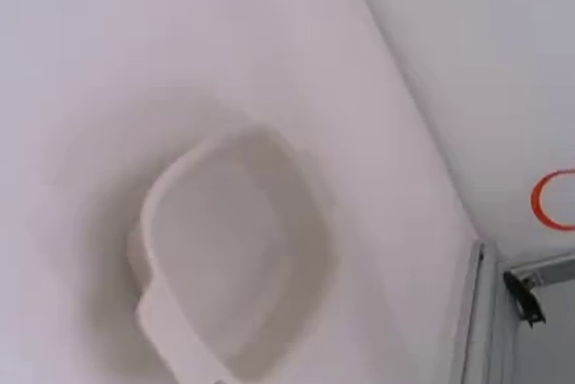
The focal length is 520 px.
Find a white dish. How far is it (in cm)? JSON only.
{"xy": [232, 240], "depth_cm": 37.7}
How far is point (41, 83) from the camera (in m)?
0.289
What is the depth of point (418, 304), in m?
0.630
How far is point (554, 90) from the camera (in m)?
0.815
